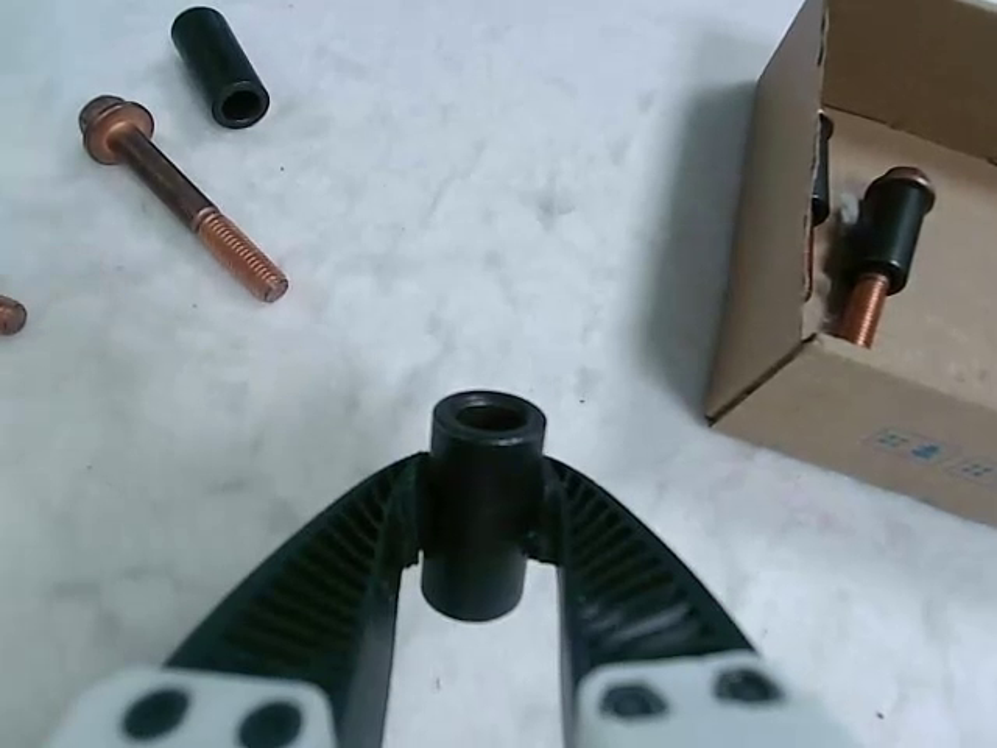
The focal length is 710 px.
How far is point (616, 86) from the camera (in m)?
0.25
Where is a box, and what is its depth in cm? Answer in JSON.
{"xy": [764, 234], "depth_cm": 19.9}
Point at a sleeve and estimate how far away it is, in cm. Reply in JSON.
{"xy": [485, 522], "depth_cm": 12.1}
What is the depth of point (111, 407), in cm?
17.8
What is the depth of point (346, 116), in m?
0.23
